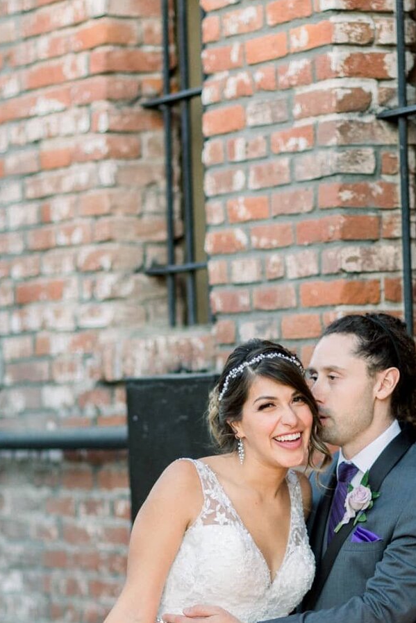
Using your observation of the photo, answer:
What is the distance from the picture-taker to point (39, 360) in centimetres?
635

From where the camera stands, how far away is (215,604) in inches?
158

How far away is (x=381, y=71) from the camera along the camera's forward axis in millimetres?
4756

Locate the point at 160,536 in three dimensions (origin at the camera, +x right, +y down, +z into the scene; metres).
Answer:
(-0.12, 0.55, 4.00)

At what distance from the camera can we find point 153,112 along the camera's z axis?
6.09 m

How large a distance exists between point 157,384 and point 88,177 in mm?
1299

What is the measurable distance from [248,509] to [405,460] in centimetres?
42

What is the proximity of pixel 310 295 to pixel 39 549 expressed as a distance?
82.0 inches

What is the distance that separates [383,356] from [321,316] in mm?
653

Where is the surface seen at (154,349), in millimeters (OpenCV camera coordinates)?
(-182, 129, 5674)

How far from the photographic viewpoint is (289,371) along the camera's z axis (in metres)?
3.98

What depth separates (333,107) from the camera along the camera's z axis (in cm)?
470

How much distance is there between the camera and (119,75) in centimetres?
602

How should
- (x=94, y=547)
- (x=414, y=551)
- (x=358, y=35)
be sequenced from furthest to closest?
1. (x=94, y=547)
2. (x=358, y=35)
3. (x=414, y=551)

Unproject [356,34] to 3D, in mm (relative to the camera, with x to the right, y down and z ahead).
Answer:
(419, -779, 4720)

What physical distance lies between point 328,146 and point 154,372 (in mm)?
1277

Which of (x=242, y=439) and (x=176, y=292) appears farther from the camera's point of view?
(x=176, y=292)

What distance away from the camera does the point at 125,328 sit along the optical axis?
597 cm

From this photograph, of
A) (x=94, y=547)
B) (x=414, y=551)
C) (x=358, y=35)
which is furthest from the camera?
(x=94, y=547)

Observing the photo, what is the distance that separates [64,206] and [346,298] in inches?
71.2

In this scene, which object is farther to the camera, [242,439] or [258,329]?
[258,329]

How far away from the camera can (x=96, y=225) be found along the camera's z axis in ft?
19.8
